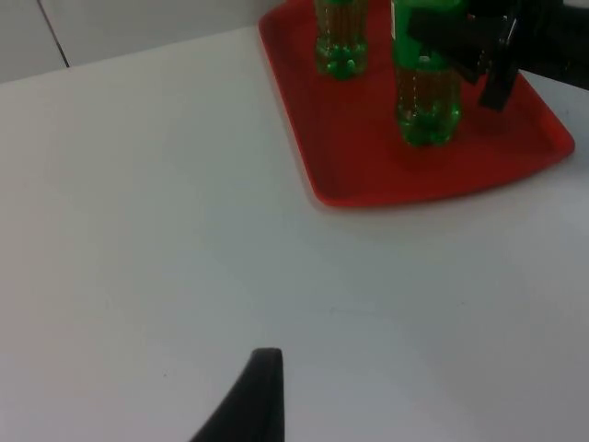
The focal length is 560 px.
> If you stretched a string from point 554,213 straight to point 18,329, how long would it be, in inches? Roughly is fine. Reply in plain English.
The direct distance between point 554,213 and point 18,329 works out to 18 in.
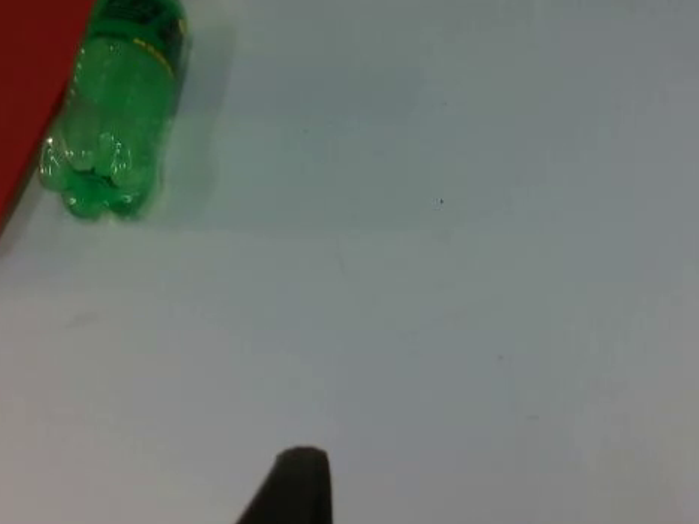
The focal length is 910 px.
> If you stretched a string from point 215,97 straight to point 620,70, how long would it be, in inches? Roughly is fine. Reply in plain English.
The direct distance between point 215,97 and point 620,70 works out to 11 in.
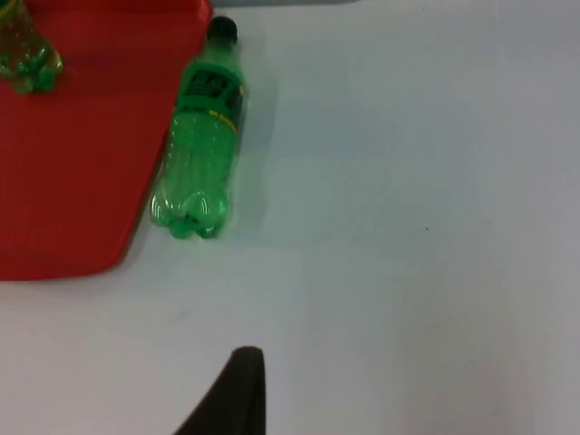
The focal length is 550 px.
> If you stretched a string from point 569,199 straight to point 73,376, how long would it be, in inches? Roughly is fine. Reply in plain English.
The direct distance between point 569,199 and point 73,376 works out to 17 in.
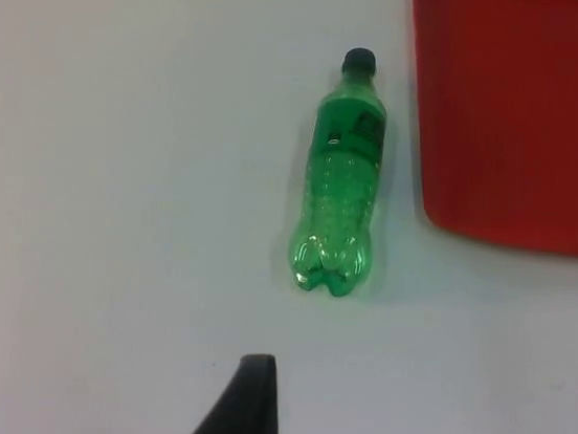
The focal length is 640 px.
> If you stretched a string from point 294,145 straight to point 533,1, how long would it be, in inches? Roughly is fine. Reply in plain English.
The direct distance between point 294,145 and point 533,1 works out to 13 in.
